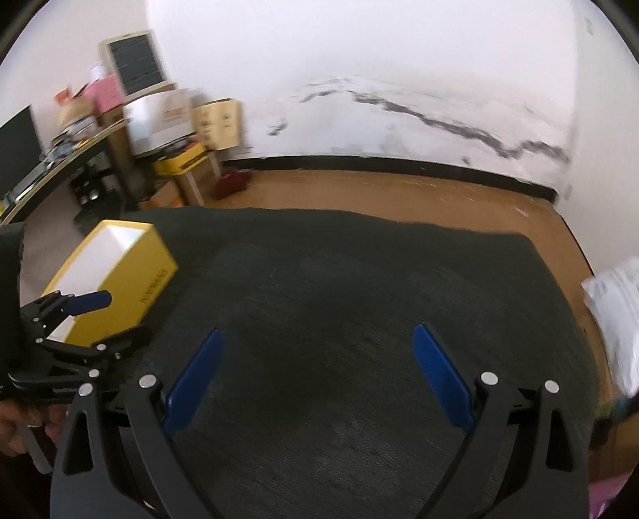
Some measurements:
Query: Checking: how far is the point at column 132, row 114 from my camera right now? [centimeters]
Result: 93.8
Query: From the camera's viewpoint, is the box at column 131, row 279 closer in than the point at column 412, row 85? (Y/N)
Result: Y
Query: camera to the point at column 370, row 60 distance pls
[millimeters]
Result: 1012
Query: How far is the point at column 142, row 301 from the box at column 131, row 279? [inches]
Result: 1.9
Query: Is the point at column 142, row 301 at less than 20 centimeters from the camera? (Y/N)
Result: N
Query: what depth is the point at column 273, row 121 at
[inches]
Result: 56.2
